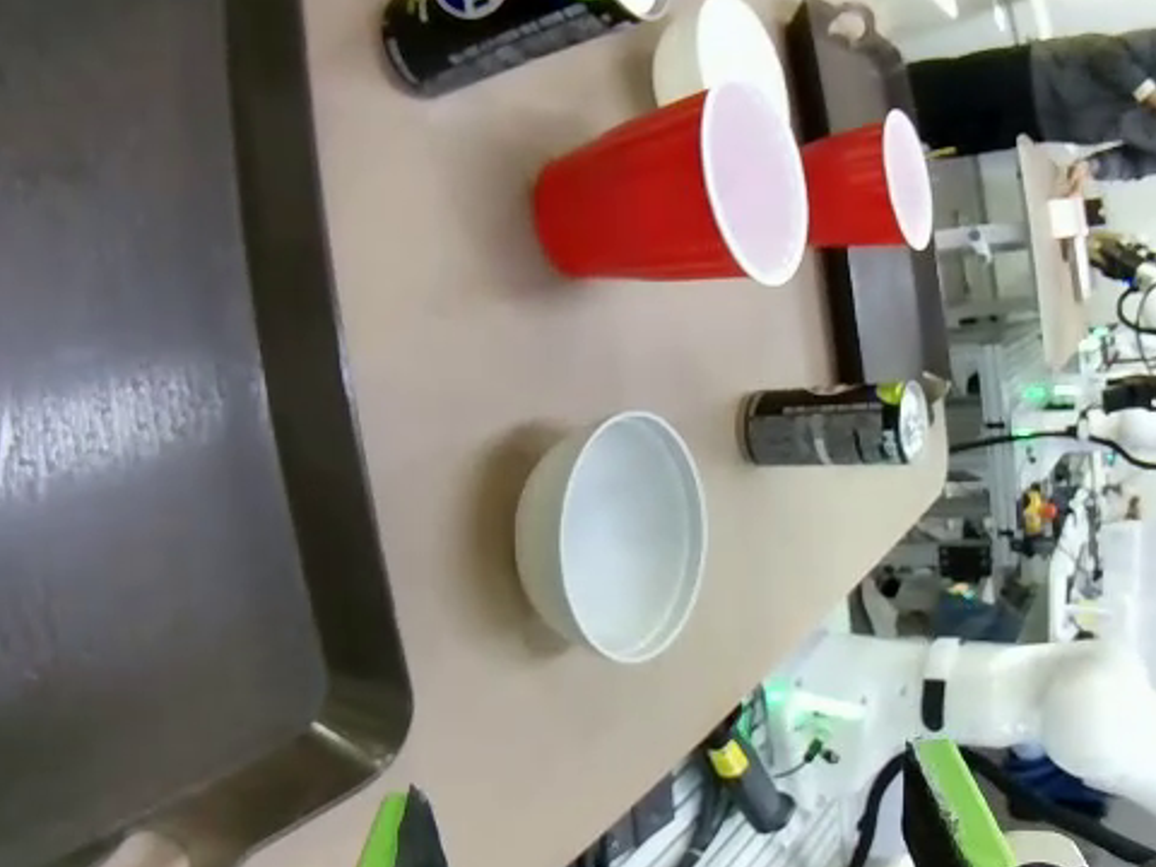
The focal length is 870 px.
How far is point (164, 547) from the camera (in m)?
0.260
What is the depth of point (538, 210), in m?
0.412
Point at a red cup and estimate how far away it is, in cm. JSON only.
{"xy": [687, 193], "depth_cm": 34.5}
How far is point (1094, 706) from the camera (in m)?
0.743
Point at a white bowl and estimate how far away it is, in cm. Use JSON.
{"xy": [612, 506], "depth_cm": 44.7}
